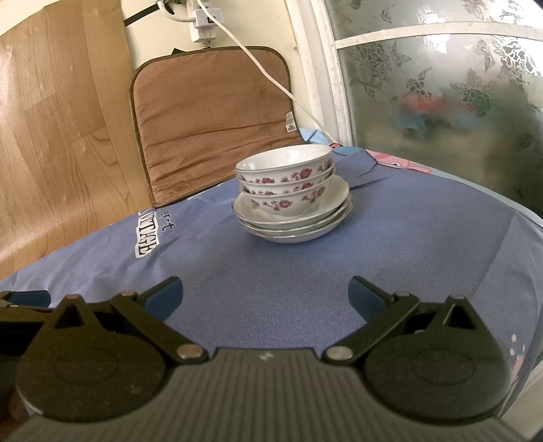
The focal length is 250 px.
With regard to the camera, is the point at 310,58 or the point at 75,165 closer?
the point at 75,165

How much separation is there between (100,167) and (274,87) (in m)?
0.436

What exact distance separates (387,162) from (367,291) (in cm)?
32.8

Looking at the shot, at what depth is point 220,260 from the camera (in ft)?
0.784

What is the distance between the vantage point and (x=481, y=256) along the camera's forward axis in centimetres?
15.7

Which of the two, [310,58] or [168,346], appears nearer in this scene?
[168,346]

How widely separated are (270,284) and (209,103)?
44.0 cm

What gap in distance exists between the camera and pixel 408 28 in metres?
0.328

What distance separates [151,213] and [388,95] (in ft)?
1.793

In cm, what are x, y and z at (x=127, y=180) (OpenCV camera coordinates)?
(-29.6, -8.3, 48.7)

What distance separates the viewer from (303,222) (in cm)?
21.3

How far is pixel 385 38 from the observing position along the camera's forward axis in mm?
388

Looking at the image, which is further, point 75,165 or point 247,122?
point 247,122

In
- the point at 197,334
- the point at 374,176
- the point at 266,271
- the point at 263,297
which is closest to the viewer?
the point at 197,334

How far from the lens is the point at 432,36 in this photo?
29.6cm

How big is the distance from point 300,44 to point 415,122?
0.353m

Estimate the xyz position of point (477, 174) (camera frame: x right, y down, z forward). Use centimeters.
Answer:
(42.1, -8.9, 36.5)

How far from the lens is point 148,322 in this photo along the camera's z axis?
0.217 feet

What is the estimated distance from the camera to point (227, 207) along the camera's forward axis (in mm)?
348

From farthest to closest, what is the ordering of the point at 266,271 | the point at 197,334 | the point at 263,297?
the point at 266,271, the point at 263,297, the point at 197,334

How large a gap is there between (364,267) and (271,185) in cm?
10.0

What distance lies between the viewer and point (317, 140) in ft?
2.024

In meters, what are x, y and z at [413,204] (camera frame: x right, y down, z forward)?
(0.165, -0.016, 0.246)
